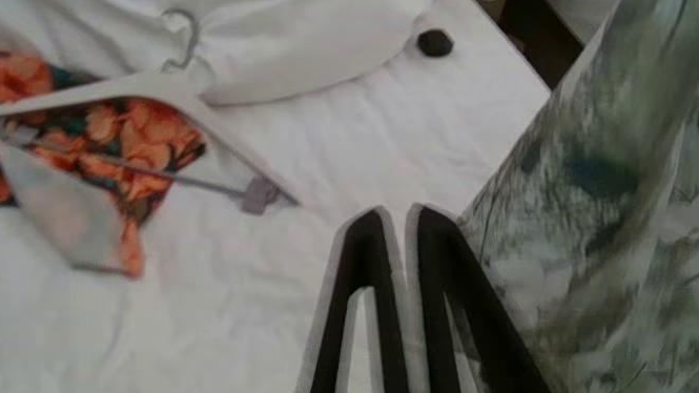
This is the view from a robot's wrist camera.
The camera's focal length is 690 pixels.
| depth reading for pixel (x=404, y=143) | 102 centimetres |
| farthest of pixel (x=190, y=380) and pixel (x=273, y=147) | pixel (x=273, y=147) |
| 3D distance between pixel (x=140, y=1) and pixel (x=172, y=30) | 6 centimetres |
